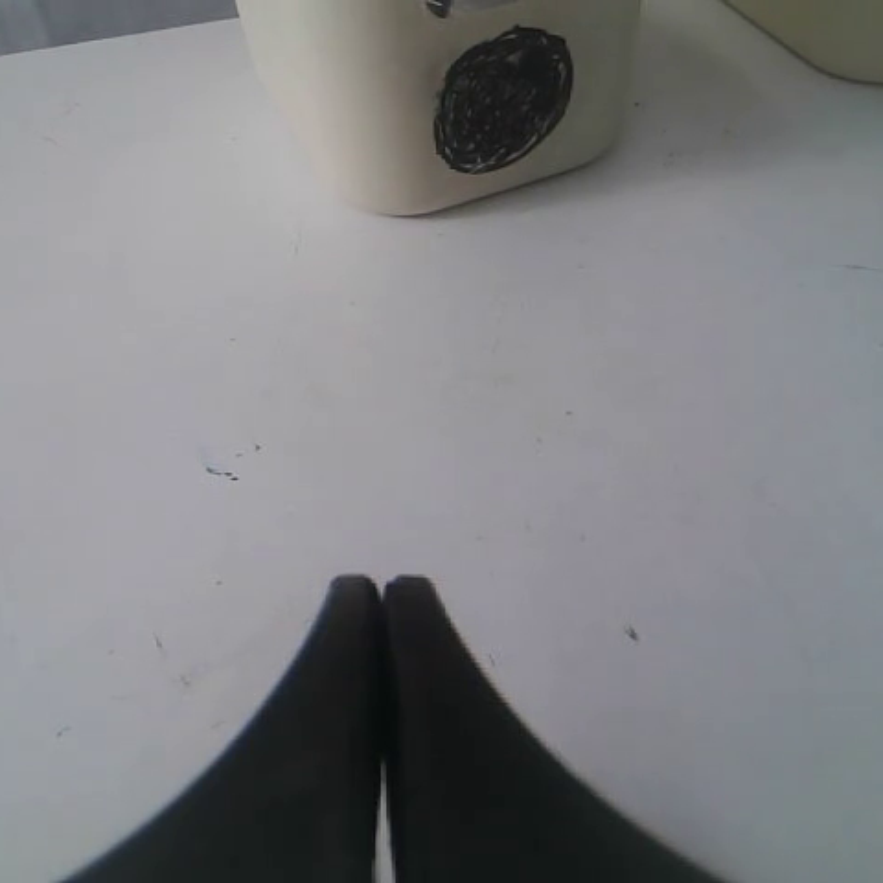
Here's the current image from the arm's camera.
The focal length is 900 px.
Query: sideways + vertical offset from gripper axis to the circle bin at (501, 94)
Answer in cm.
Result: right by 5.4 cm; up by 5.8 cm
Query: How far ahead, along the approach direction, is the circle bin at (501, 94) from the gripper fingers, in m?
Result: around 0.301 m
